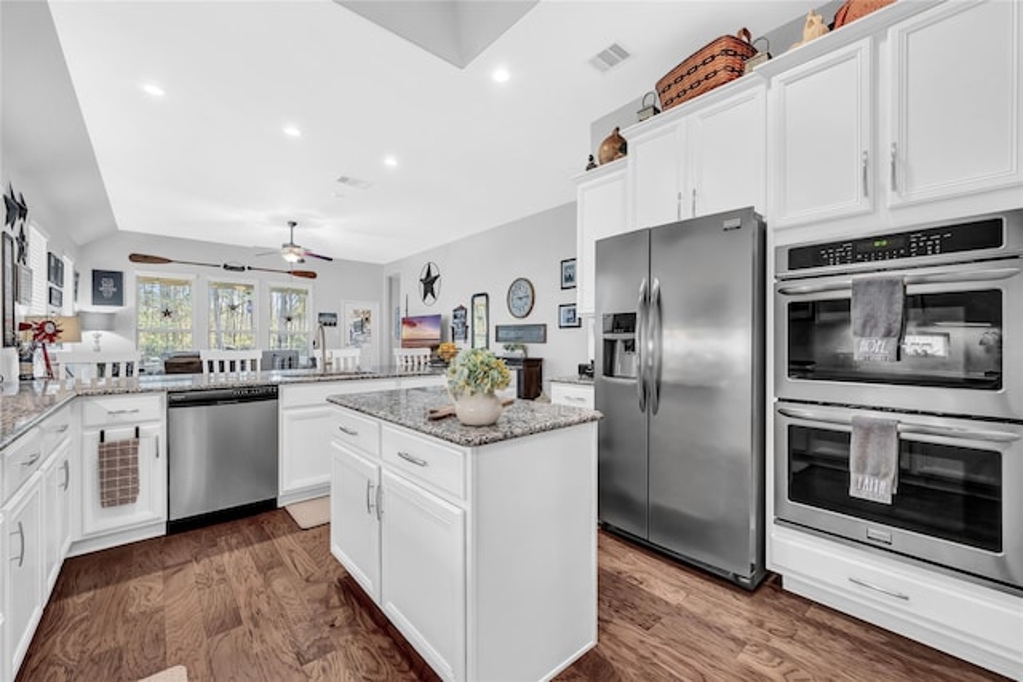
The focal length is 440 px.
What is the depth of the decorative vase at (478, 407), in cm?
151.0
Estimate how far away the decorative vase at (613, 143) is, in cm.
303.3
